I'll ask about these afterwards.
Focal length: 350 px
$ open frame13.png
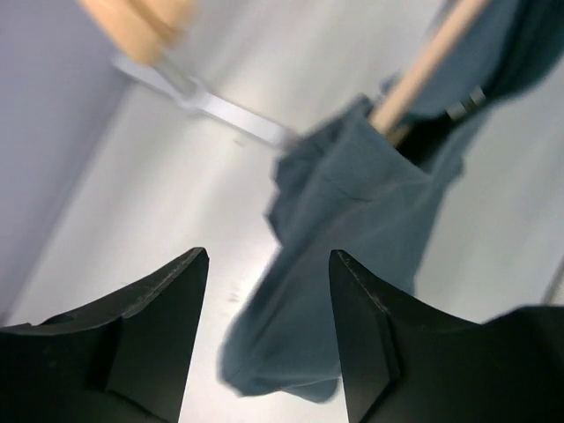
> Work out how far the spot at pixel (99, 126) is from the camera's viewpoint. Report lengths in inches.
Approximately 23.6 in.
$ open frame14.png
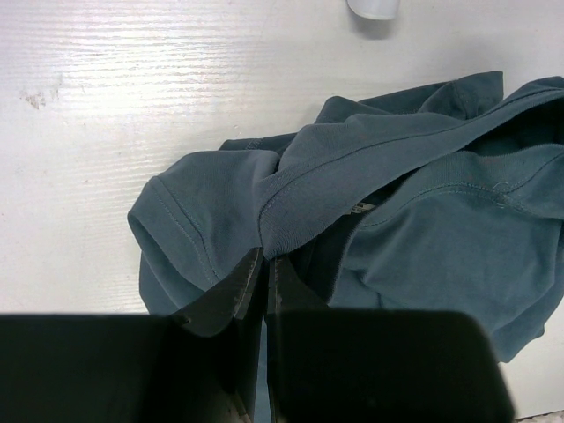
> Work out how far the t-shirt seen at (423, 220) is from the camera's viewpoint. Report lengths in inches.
Approximately 8.5 in.
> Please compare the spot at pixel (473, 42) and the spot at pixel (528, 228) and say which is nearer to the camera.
The spot at pixel (528, 228).
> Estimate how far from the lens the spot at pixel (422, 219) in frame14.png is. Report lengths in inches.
Approximately 8.5 in.
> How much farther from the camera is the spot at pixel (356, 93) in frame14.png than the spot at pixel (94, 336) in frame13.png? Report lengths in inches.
7.6 in.
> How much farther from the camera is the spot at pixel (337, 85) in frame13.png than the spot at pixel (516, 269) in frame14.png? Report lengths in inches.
10.0 in.
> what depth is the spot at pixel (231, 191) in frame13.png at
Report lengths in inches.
Approximately 19.7 in.
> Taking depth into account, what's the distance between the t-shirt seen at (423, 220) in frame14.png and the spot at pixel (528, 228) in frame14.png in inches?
Approximately 2.9 in.
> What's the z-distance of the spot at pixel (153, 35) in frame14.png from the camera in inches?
Approximately 9.1 in.
